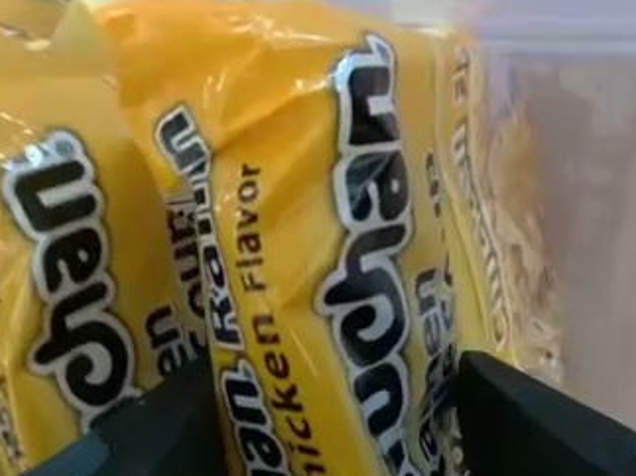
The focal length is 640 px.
**Compare the depth of the surface at (611, 12) and the yellow chicken packet @ (325, 278). Which is farther? Tell me briefly.**
The surface at (611, 12), I'd say.

**Next, the distance between the surface at (615, 231) and the yellow chicken packet @ (325, 278). Roughly is fine. Tell me briefly.**
125 mm

**Is the surface at (382, 128) more distant from the camera than 50 mm?**
yes

**For the surface at (615, 231) and the surface at (156, 402), how much farther from the camera is the first? Roughly is fine. Answer in a sentence.**
Depth difference is 95 mm.

**The surface at (445, 441) further away than the surface at (286, 174)?**
yes

**How far off is the surface at (479, 445) from whoever took this picture? Roughly is fine. Tell me briefly.**
Estimated at 95 mm.

**How far are the surface at (611, 12) and the surface at (156, 402) from each other? Roughly is fine. Answer in a sentence.**
I'd say 151 mm.

**In the actual world, the surface at (382, 128) is how far from the surface at (445, 441)? Roughly is fine. Tell me briefly.**
Around 49 mm, point to point.

